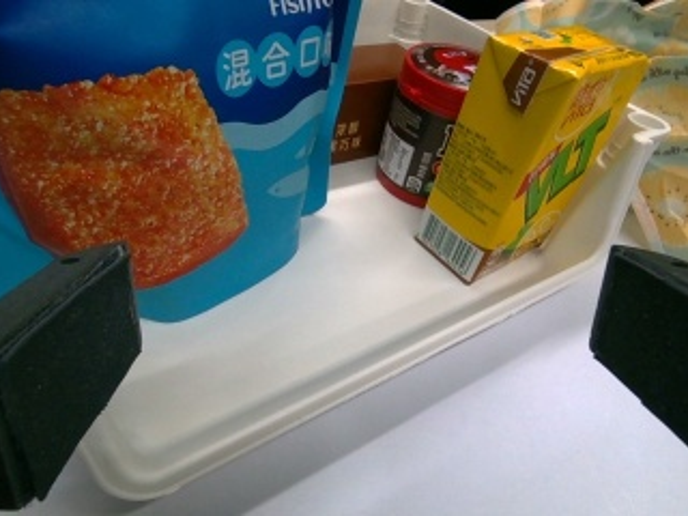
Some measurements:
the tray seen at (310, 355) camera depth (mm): 191
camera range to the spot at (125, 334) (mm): 89
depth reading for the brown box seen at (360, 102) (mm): 271
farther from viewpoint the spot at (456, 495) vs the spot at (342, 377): spot at (342, 377)
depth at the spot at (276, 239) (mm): 203
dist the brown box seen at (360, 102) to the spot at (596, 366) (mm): 185
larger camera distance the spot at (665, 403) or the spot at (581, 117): spot at (581, 117)
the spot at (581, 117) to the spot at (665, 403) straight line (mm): 150
